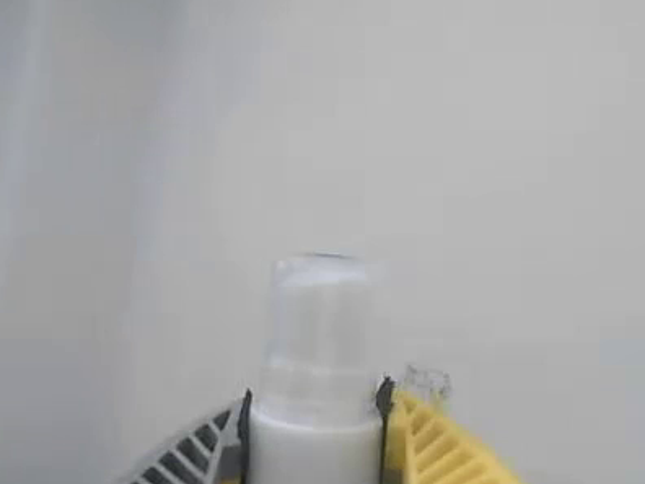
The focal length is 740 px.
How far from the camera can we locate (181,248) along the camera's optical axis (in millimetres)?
1098

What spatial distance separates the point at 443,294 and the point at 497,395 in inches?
4.61

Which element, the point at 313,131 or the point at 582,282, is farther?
the point at 313,131

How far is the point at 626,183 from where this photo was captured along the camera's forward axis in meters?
0.611

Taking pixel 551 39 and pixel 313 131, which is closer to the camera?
pixel 551 39

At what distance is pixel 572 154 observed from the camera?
0.653m

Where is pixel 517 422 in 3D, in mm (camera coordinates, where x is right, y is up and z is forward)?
(176, -163, 656)

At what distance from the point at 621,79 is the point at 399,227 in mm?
268

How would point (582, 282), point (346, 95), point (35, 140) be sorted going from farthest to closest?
point (35, 140), point (346, 95), point (582, 282)

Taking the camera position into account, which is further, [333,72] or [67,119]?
[67,119]

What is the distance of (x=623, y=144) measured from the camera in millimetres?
619

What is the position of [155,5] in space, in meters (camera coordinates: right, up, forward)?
(-0.275, 0.389, 1.258)

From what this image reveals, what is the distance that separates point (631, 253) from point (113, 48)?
3.073 feet

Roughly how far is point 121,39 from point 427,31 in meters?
0.636

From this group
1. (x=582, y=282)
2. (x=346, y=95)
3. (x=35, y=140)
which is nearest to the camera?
(x=582, y=282)

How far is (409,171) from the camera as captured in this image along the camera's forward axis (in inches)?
31.33

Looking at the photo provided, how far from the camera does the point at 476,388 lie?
27.38 inches

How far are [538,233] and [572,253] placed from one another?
4.0 cm

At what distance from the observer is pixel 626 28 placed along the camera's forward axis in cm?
63.2

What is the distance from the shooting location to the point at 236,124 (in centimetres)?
103.8

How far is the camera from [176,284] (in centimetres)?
109.3

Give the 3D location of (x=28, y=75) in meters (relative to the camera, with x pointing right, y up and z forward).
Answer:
(-0.469, 0.264, 1.218)

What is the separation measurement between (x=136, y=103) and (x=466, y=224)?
2.370ft
